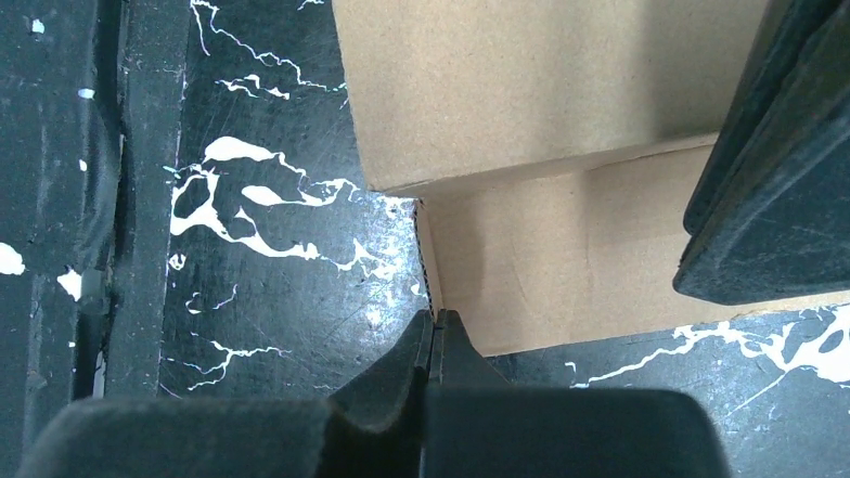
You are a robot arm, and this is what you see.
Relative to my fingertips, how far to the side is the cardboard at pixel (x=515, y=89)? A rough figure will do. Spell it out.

right two centimetres

